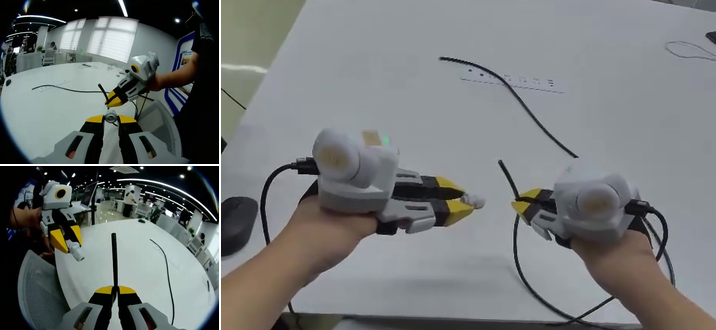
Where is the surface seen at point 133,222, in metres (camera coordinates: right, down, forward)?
(0.245, -0.339, 0.778)

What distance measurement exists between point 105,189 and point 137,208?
3.938 m

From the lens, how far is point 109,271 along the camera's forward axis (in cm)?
29.4

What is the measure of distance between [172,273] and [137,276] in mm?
243

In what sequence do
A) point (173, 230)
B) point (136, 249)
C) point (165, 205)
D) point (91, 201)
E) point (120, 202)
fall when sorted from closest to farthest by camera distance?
point (136, 249), point (91, 201), point (173, 230), point (165, 205), point (120, 202)

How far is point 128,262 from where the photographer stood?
339 mm

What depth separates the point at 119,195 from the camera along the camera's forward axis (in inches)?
179.33

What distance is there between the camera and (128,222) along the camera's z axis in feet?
2.450

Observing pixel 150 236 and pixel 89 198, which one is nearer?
pixel 89 198

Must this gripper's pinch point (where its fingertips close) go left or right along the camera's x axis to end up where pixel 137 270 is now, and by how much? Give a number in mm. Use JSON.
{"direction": "right", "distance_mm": 109}

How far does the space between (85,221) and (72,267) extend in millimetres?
2112

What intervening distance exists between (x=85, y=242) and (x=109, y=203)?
5.249 m

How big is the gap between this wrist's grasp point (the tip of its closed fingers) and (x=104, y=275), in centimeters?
16.2

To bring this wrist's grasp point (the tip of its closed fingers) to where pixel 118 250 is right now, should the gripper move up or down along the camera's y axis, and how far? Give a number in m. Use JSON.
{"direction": "up", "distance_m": 0.067}

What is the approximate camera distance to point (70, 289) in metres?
0.211

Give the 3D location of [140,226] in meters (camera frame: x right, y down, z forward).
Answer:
(0.293, -0.255, 0.698)

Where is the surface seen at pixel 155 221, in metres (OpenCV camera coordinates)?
(1.471, -1.030, 2.027)

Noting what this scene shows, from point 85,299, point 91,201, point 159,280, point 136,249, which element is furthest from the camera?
point 91,201

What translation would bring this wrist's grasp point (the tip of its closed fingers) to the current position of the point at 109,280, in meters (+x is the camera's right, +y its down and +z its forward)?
(-0.018, 0.054, 0.138)

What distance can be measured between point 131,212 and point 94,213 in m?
3.253

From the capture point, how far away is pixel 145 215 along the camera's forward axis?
249.0cm

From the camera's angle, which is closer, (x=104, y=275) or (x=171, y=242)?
(x=104, y=275)

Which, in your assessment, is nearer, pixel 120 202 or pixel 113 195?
pixel 120 202

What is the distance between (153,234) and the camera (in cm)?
61.7

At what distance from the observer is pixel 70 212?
0.476 ft

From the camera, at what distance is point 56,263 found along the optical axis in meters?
0.277

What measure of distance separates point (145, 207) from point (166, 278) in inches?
114.80
